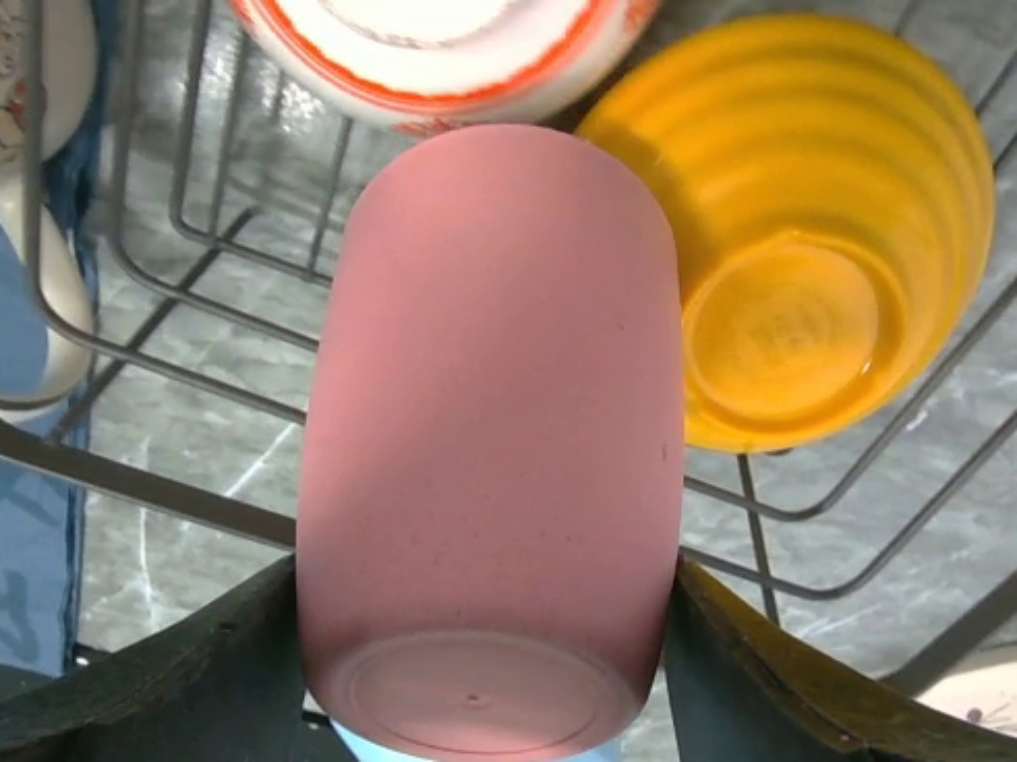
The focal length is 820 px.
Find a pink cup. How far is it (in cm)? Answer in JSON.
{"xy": [491, 464], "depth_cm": 11.5}
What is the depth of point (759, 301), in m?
0.19
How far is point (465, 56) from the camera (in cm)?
15.9
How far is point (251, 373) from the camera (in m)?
0.30
